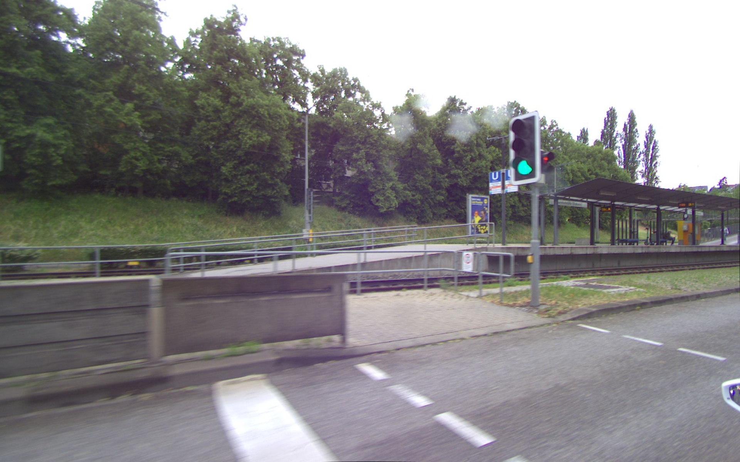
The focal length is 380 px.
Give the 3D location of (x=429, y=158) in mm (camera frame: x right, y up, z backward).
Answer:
(6248, 8084, -42154)

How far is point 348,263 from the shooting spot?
11.9 m

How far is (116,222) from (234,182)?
26.8 feet

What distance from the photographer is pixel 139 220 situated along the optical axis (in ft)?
81.5

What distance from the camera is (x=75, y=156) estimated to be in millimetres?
24189

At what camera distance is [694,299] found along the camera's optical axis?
29.0ft

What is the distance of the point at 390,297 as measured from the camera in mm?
7726

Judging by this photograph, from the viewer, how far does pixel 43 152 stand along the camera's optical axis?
2206 cm

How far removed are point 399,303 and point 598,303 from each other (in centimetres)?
391

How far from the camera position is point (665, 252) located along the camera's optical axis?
23.4 m

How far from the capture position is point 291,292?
14.7ft

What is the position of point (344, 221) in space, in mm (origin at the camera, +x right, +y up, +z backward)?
(-2592, 1029, -34469)

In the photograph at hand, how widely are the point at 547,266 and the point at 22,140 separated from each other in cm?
2890

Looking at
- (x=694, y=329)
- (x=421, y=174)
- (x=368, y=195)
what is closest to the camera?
(x=694, y=329)

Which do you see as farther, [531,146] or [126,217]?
[126,217]

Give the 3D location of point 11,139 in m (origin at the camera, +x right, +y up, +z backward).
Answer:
(-22.74, 5.73, -23.87)

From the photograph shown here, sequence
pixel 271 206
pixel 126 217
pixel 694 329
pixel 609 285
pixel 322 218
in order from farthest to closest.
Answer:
pixel 322 218
pixel 271 206
pixel 126 217
pixel 609 285
pixel 694 329

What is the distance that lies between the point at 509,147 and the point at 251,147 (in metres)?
24.3

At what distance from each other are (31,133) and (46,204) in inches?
157

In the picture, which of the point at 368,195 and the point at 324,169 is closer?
the point at 368,195

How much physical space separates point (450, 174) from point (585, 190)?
24.7 m

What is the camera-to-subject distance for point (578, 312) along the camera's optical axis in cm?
692

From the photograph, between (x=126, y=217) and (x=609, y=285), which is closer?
(x=609, y=285)
